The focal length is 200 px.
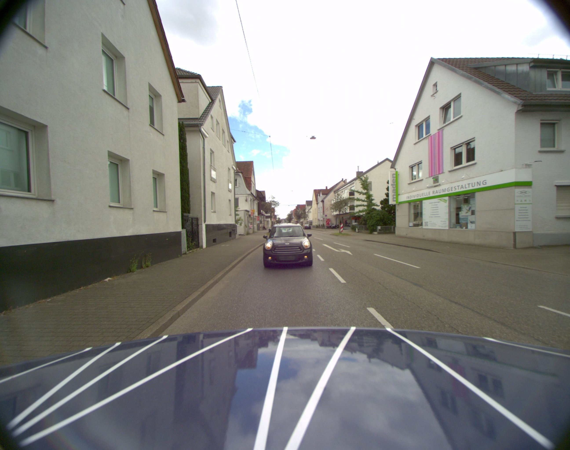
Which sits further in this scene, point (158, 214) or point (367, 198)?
point (367, 198)

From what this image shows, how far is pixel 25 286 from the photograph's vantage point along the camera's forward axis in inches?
141

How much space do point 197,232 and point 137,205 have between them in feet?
17.8

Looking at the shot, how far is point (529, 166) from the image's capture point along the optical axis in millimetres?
9390

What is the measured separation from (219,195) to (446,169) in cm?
1588

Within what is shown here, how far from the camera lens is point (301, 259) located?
22.5 feet

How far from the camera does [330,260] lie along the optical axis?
870cm

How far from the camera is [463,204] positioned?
14.1 metres

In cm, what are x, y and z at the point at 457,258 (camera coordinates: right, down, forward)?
(781, 142, 914)

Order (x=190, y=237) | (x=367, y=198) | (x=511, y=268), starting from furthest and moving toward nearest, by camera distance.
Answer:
(x=367, y=198)
(x=190, y=237)
(x=511, y=268)

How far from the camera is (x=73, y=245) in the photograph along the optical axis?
14.5 ft

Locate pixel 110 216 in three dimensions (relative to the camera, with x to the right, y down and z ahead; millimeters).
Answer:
(-4750, -287, 5404)

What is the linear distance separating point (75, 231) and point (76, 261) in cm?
69

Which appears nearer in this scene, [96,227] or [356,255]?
[96,227]

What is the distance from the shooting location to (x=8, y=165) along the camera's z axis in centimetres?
376

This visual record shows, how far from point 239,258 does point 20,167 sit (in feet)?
22.8

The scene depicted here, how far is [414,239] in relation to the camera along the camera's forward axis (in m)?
16.1

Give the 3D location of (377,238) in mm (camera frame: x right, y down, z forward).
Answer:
(8557, 1081, 18822)

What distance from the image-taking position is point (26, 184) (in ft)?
12.7

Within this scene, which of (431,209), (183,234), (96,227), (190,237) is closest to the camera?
(96,227)

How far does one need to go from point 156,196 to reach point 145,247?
2198mm

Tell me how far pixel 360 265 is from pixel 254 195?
26122mm

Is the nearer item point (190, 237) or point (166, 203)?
point (166, 203)
